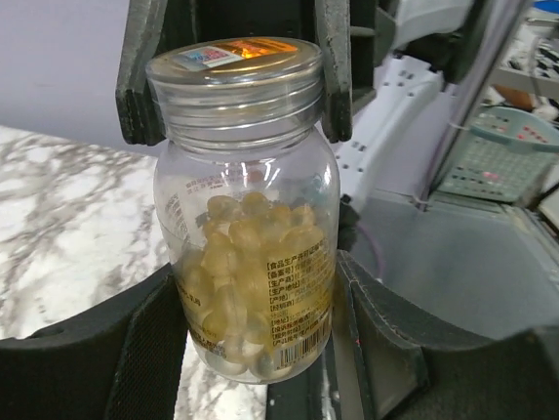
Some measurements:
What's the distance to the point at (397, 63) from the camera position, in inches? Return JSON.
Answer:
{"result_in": 18.3}
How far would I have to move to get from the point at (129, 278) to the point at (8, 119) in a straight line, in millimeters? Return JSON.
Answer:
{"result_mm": 513}
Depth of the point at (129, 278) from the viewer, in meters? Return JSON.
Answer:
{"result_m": 0.487}
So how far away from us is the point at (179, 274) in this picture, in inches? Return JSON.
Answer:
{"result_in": 4.2}
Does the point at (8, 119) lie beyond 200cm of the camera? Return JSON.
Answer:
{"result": false}
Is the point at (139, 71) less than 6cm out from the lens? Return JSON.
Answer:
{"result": false}
